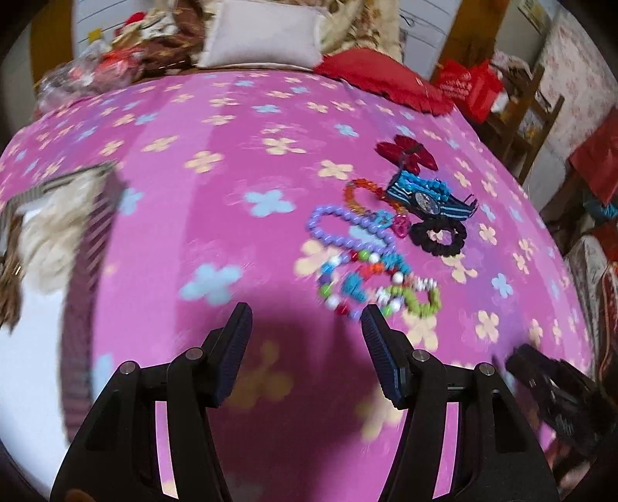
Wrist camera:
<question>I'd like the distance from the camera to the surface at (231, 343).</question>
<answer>Close to 8.3 cm.</answer>
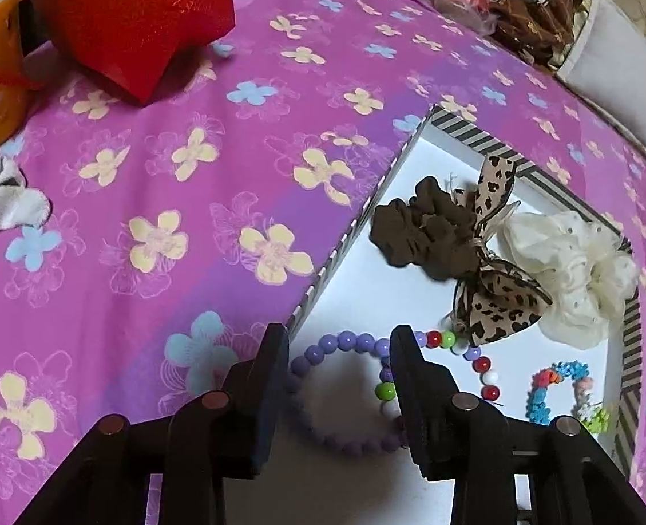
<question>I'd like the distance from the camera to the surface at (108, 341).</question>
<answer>Close to 15.1 cm.</answer>
